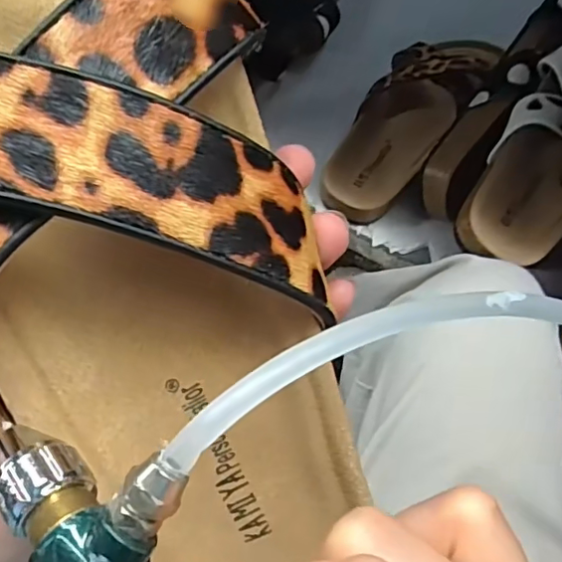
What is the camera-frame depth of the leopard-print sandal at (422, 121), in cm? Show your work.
Edge pixels: (481, 41), (347, 219)
Real span parallel to the image plane ≈ 20.0 cm
Span in pixels = √((481 - 347)² + (219 - 41)²) = 223 px
Focal length ≈ 580 px
Depth = focal length · real span / span in pixels = 580 · 20.0 / 223 = 52.0 cm
